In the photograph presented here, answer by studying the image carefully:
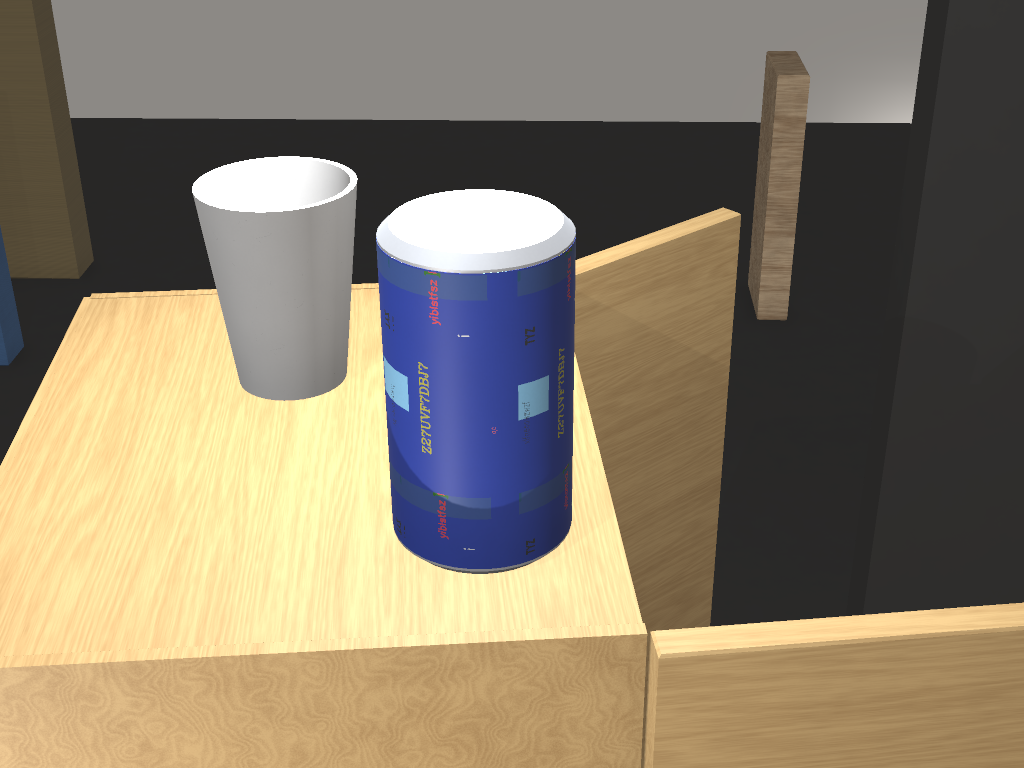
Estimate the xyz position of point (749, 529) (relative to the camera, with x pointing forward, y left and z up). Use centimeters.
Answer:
(273.7, -47.7, -29.2)

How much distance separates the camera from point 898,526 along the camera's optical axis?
213.9 centimetres

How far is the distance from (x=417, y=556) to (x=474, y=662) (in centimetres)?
5.0

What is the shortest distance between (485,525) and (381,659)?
0.188 ft

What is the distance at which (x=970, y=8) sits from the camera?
5.775 ft

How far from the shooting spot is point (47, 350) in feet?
11.392

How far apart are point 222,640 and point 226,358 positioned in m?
0.208

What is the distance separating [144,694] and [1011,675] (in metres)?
0.290

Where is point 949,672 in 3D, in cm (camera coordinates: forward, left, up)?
(45.8, -14.7, -9.7)

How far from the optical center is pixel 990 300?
1.951 metres

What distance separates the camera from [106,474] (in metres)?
0.542

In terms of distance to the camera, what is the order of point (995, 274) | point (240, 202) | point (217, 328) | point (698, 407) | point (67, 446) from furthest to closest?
point (995, 274) → point (698, 407) → point (217, 328) → point (240, 202) → point (67, 446)

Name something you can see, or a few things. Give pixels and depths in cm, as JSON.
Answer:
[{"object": "cup", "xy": [282, 269], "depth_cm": 55.7}]

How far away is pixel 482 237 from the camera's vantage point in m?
0.435

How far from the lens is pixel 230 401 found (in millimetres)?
594

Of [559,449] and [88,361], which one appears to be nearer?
[559,449]

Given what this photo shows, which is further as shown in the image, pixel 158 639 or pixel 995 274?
pixel 995 274

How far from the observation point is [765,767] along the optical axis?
0.469 metres
